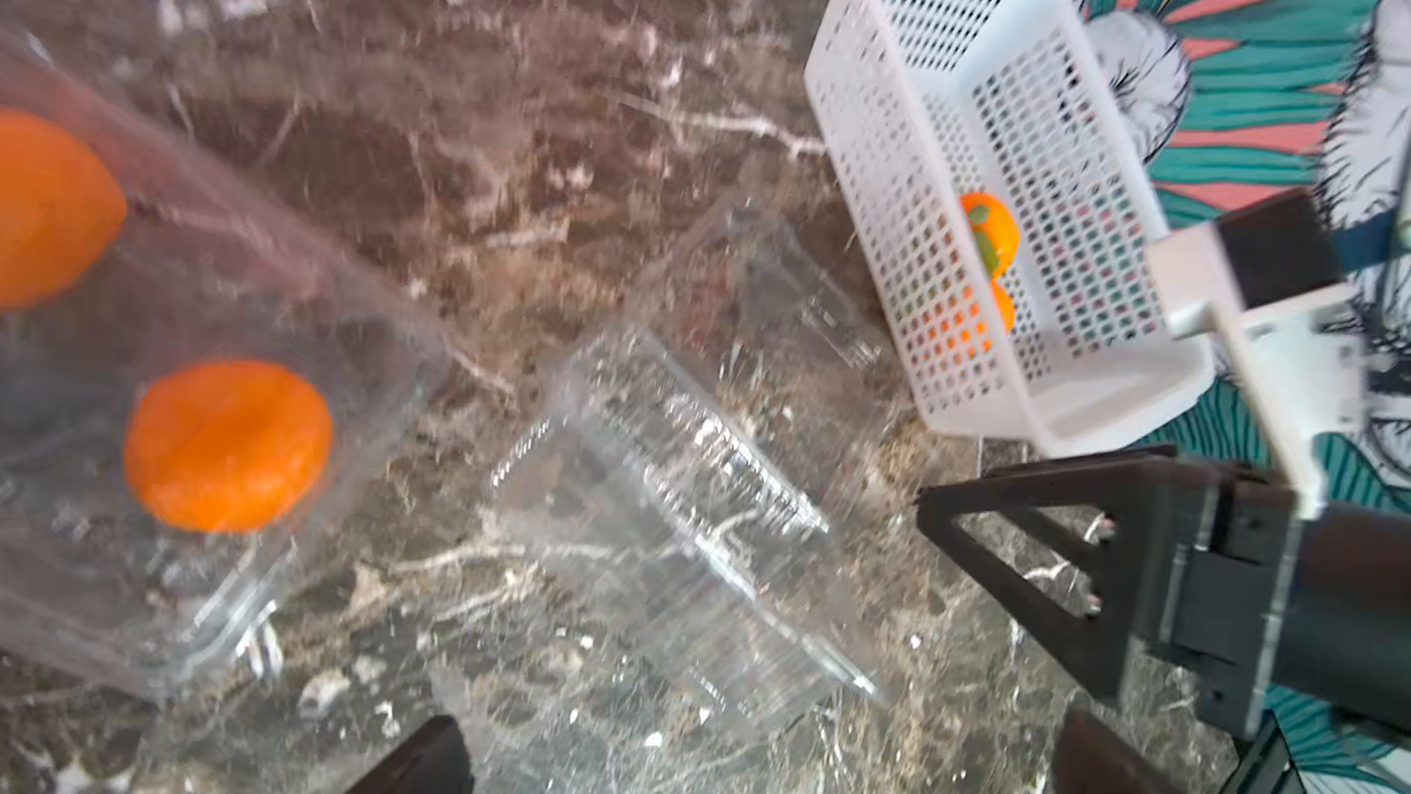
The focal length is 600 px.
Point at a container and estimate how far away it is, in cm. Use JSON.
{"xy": [46, 563], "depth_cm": 20.1}
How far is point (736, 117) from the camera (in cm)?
41.9
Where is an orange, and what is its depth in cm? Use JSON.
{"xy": [230, 436], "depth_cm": 19.5}
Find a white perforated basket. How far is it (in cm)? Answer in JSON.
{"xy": [958, 89], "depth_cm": 56.1}
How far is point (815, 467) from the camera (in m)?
0.376
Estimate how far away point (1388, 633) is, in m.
0.152
